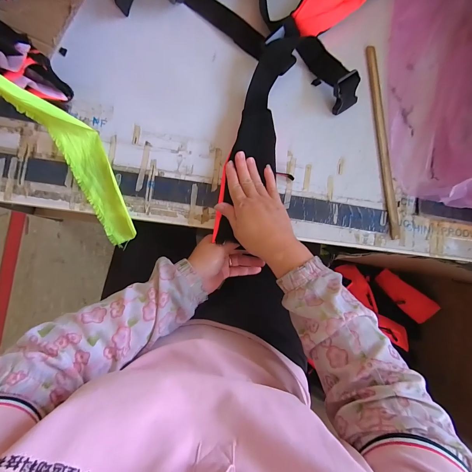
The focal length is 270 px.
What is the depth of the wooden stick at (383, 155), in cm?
46.2
